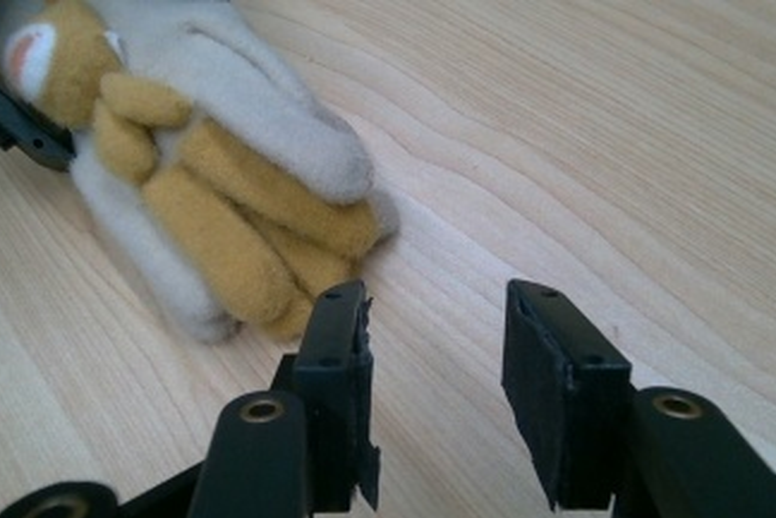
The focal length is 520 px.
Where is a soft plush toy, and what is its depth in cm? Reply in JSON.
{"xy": [221, 169], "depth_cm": 16.0}
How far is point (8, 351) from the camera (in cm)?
17.2
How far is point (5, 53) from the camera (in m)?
0.167
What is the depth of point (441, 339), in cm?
16.3
